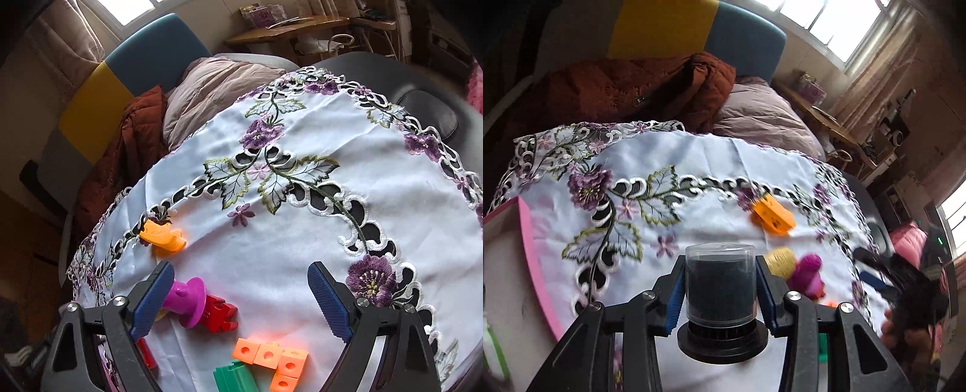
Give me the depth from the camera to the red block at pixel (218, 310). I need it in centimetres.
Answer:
15 centimetres.
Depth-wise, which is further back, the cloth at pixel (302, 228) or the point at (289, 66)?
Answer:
The point at (289, 66).
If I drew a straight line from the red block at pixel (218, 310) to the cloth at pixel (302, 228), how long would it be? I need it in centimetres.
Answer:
11 centimetres.
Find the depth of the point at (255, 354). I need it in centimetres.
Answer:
12 centimetres.
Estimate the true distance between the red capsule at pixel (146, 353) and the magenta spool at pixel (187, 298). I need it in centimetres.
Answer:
12 centimetres.
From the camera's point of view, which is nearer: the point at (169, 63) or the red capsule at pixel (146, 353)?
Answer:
The red capsule at pixel (146, 353).
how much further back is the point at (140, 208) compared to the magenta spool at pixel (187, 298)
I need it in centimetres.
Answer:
14 centimetres.
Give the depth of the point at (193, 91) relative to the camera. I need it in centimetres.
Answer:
41 centimetres.
